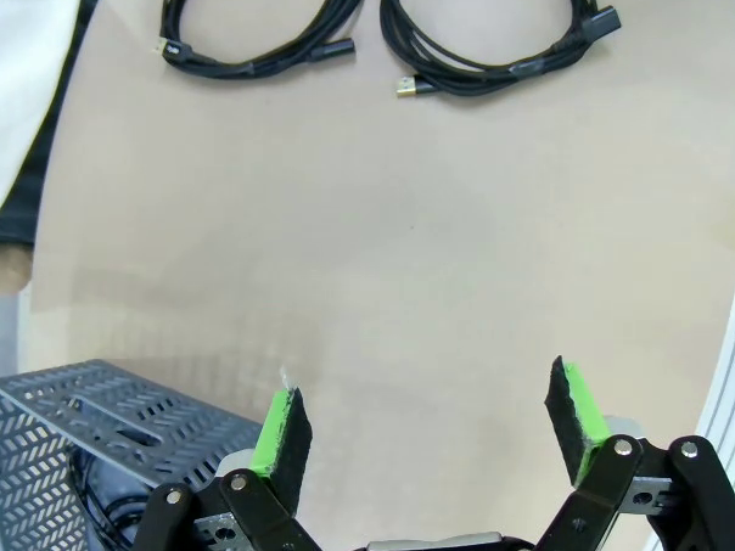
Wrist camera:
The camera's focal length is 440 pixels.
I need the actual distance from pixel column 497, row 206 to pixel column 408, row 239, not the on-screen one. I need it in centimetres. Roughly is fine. 6 centimetres
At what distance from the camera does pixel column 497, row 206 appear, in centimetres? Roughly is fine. 28 centimetres
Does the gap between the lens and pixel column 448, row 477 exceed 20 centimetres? yes
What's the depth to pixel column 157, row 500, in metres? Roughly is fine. 0.09 metres
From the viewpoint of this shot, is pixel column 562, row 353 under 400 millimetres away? yes
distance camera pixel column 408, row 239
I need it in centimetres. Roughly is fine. 29 centimetres
